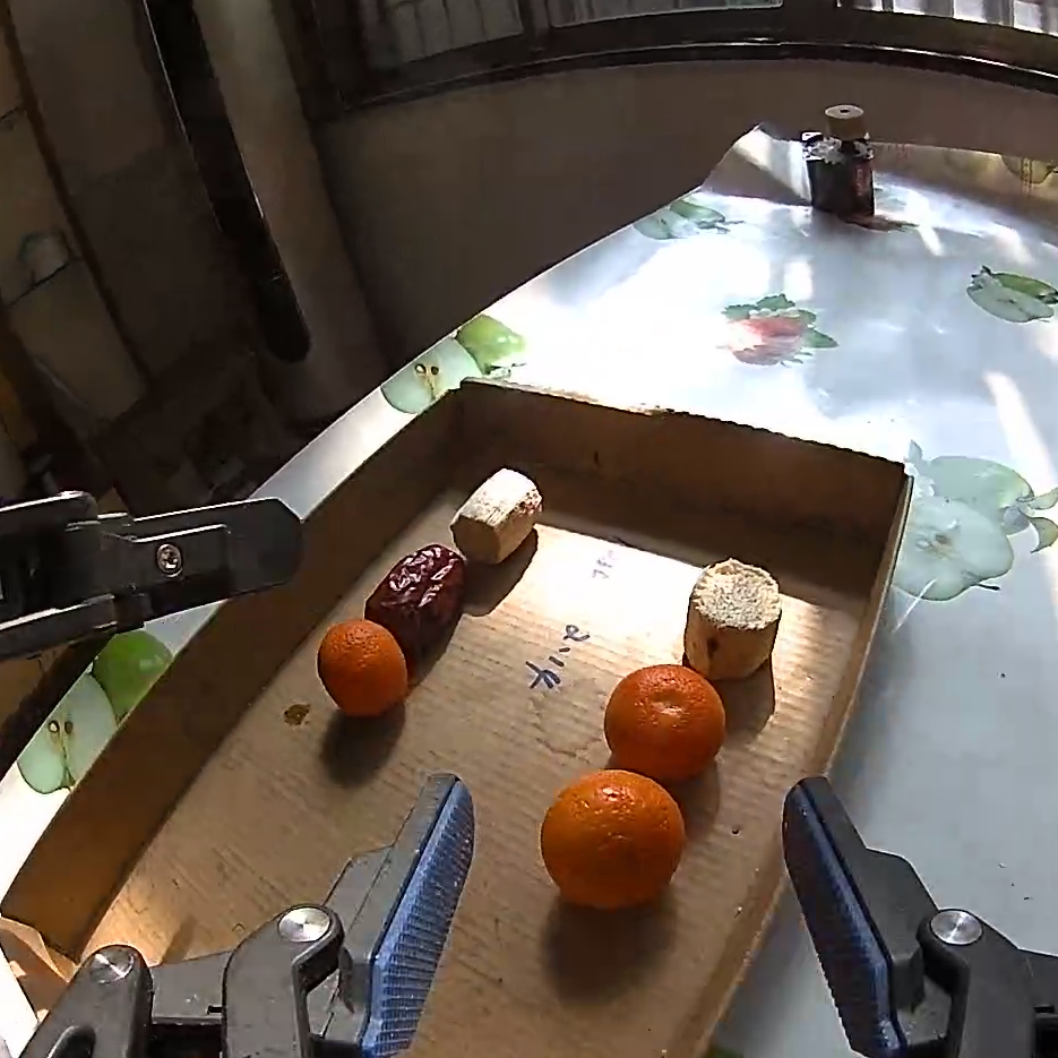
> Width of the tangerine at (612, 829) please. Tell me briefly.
Maybe 0.035 m.
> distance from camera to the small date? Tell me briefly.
Looks like 0.232 m.
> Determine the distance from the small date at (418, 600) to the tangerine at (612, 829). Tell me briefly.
Approximately 0.114 m.
